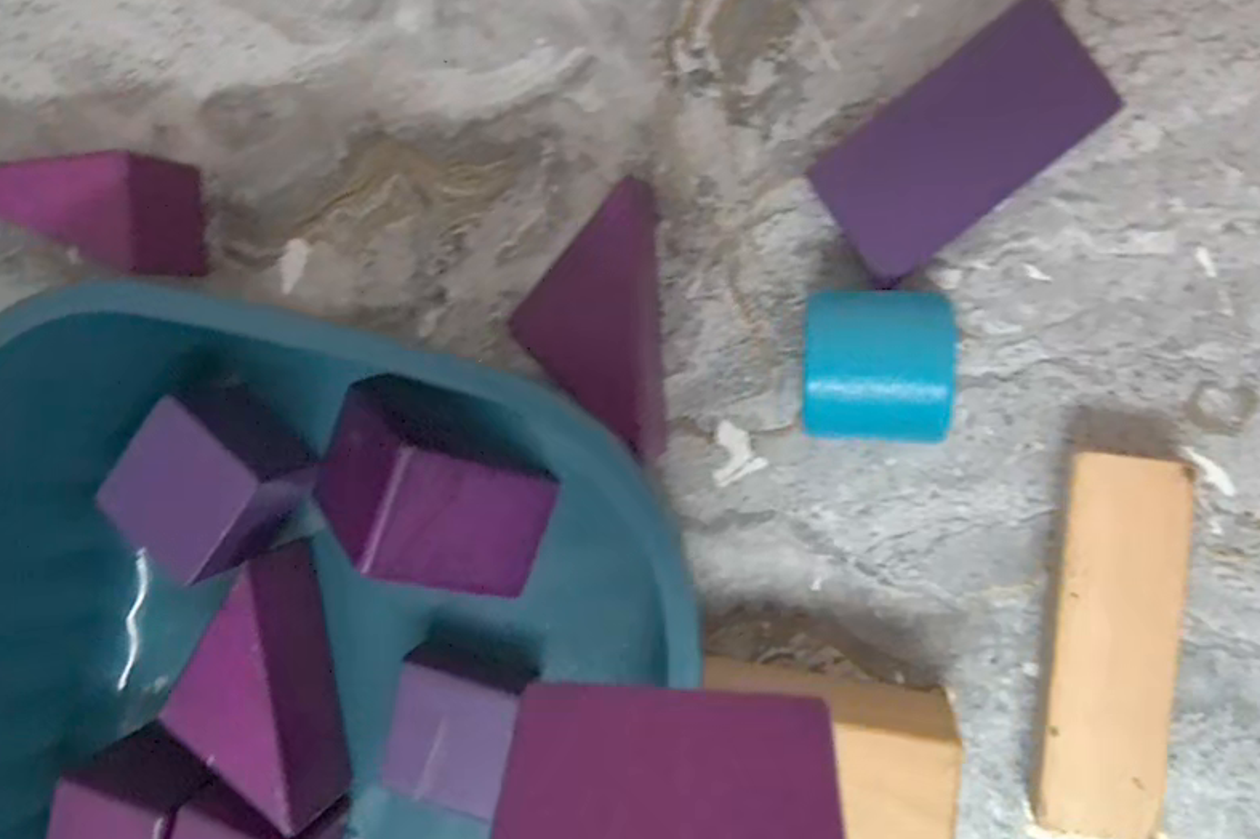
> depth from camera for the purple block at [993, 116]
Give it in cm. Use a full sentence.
Measured from the camera, the purple block at [993, 116] is 22.4 centimetres away.
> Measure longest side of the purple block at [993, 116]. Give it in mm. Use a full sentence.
The longest visible dimension of the purple block at [993, 116] is 60 millimetres.
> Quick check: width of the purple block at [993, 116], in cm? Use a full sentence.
To grasp the purple block at [993, 116], the gripper must open about 2.9 centimetres.
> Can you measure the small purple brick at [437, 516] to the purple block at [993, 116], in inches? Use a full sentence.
The vector from the small purple brick at [437, 516] to the purple block at [993, 116] has a length of 5.7 inches.
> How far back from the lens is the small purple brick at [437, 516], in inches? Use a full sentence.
The small purple brick at [437, 516] sits 9.4 inches from the camera.
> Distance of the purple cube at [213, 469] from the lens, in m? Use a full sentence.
Relative to the camera, the purple cube at [213, 469] sits at a depth of 0.240 metres.
